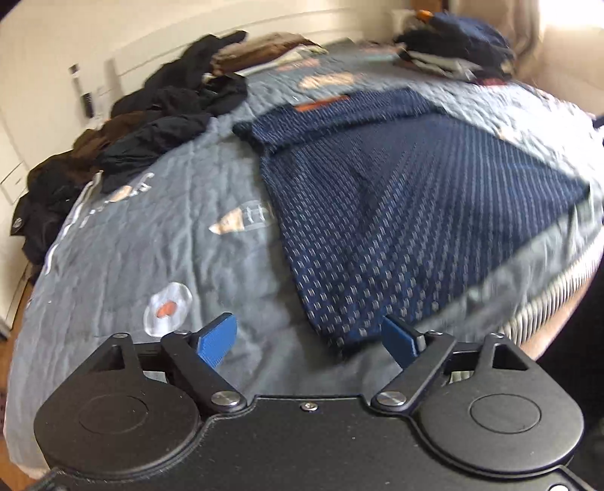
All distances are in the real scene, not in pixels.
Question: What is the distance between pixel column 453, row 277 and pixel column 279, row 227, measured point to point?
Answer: 196mm

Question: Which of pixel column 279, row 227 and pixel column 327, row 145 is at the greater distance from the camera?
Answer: pixel column 327, row 145

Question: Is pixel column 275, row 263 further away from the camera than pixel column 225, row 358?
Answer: yep

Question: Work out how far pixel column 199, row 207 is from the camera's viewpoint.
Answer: 408mm

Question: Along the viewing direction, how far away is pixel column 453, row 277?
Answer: 237mm

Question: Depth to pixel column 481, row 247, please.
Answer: 253mm

